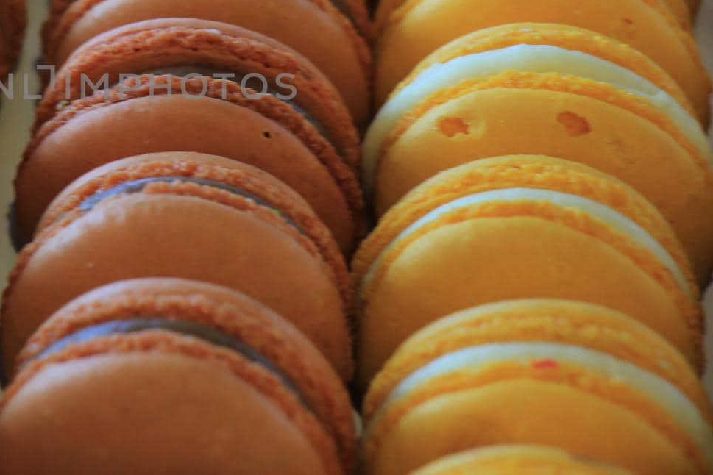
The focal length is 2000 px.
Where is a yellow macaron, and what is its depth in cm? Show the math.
Location: (522, 251)
Edges: (355, 256), (683, 249)
Apparent size = √((683 − 355)² + (256 − 249)²) = 328 px
True size ≈ 4.2 cm
Distance = focal length × true size ÷ apparent size = 2000 × 4.2 ÷ 328 = 25.6 cm
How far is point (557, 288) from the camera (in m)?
0.251
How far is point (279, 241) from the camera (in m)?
0.255
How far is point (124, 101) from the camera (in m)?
0.271
